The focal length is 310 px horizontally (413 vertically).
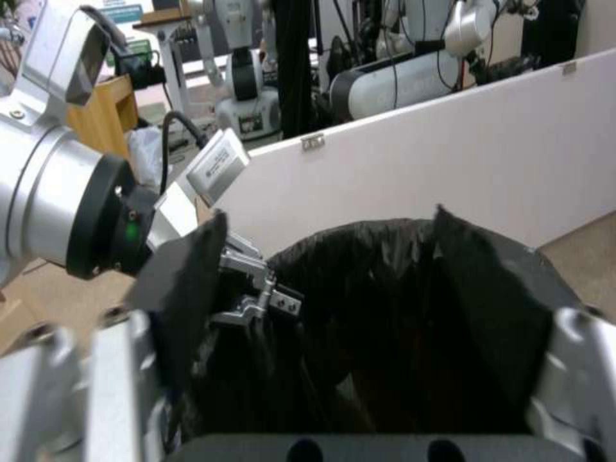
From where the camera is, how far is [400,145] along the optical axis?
64.7cm

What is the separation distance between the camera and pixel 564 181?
2.878ft

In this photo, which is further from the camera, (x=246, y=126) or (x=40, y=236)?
(x=246, y=126)

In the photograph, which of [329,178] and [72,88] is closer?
[72,88]

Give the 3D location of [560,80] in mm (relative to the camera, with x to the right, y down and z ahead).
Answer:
(615, -274, 758)

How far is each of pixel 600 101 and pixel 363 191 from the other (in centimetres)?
71.8

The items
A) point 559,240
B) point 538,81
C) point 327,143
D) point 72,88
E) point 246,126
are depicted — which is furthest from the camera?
point 246,126

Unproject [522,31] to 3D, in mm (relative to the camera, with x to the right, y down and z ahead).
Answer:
(1172, -814, 1698)

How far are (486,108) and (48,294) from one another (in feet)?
4.863

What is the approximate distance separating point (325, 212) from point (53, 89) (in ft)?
1.578

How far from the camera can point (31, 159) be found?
0.191 m

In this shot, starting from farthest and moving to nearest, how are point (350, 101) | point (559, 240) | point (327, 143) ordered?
point (350, 101) > point (559, 240) > point (327, 143)

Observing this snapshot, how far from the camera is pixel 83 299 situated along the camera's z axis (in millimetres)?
1094

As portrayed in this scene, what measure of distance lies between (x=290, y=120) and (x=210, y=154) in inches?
54.88

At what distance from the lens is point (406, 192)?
690 millimetres

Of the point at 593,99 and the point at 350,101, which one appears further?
the point at 350,101

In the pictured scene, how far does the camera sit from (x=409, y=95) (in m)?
1.227

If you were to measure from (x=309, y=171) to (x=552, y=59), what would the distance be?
1596 millimetres

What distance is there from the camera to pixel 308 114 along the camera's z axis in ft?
5.193

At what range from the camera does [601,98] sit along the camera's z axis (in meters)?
0.830

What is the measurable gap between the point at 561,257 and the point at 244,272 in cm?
104.2

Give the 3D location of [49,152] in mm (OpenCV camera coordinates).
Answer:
(-163, -37, 197)

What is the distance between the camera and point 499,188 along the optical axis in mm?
792
